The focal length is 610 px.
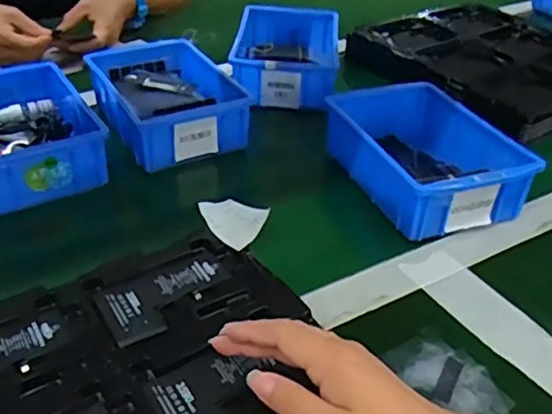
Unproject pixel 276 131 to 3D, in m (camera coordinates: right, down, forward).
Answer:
(0.000, -0.095, 0.768)

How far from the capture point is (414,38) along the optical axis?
93.2 cm

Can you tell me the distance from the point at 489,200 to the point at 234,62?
355 mm

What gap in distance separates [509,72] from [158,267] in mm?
585

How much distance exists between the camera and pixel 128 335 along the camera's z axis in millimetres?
427

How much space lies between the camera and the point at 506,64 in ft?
2.772

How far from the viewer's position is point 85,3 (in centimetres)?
87.6

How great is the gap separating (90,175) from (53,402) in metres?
0.270

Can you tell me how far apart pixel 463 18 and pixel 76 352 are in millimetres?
841

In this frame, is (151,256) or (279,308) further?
(151,256)

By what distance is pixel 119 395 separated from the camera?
1.261 ft

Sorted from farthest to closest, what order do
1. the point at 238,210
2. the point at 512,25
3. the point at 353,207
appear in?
the point at 512,25 → the point at 353,207 → the point at 238,210

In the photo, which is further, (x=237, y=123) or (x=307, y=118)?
(x=307, y=118)

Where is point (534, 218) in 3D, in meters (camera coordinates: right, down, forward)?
(0.250, 0.012, 0.592)

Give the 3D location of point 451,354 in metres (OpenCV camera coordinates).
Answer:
(0.127, 0.106, 0.440)

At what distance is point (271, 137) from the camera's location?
767 millimetres

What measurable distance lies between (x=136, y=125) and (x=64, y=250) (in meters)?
0.149

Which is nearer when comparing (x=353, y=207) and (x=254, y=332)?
(x=254, y=332)

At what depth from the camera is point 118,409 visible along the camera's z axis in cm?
37.6

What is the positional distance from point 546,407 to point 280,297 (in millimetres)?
196

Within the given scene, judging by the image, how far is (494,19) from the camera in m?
0.985

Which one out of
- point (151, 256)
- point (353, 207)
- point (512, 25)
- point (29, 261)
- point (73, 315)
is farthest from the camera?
point (512, 25)

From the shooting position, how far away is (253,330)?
0.362 metres
